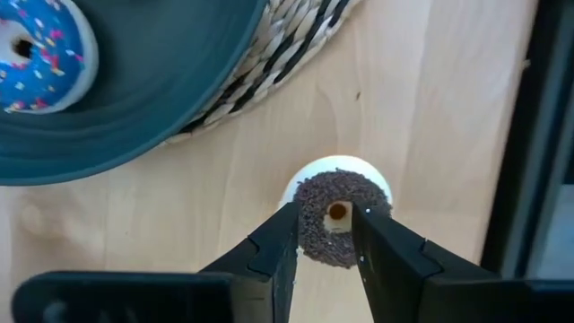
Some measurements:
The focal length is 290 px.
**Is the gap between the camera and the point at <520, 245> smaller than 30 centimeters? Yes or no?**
Yes

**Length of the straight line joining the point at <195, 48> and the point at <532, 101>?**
16.2 centimeters

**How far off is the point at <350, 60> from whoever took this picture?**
13.7 centimeters

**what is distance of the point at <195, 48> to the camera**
11.4 centimeters

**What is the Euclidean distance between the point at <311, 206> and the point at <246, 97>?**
5.7 centimeters

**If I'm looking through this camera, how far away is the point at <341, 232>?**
12.5 centimeters

